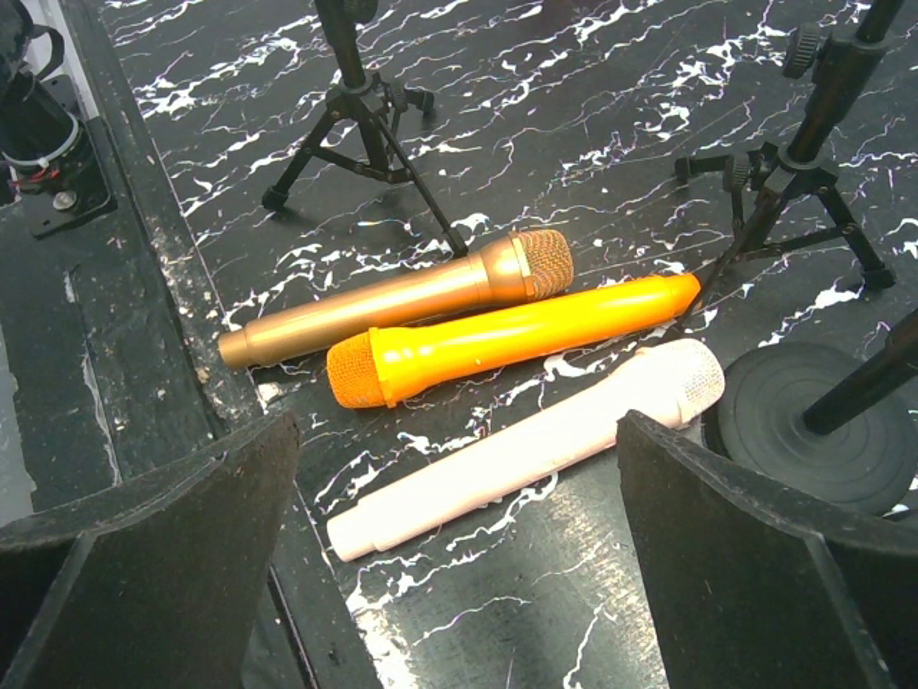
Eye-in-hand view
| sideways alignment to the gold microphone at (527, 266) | right: 1.7 inches |
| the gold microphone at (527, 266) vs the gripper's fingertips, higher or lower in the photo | higher |
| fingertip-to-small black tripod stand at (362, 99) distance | 10.7 inches |
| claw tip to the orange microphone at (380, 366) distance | 7.0 inches |
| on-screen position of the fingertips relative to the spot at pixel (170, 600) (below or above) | above |
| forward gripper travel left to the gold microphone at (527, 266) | 7.2 inches |
